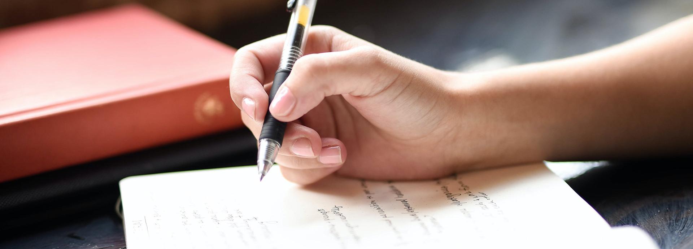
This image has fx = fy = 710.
<question>Give me the longest visible dimension of the black rubber grip. Use inches. Use a full sentence.</question>
<answer>The object referred to as the black rubber grip is roughly 1.4 inches long.</answer>
<question>width of the black rubber grip, in inches? Use a full sentence.</question>
<answer>To grasp the black rubber grip, the gripper must open about 0.4 inches.</answer>
